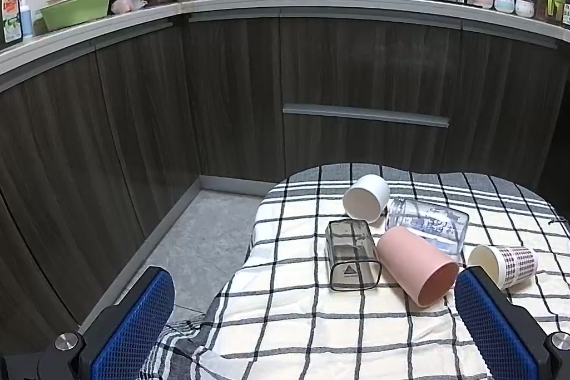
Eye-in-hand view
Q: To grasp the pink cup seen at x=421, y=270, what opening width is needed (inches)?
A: Around 2.6 inches.
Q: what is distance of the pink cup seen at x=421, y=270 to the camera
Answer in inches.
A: Around 15.6 inches.
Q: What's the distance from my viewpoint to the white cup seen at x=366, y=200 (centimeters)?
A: Around 55.1 centimeters.
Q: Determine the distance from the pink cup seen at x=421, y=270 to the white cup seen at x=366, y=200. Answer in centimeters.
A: Around 17.9 centimeters.
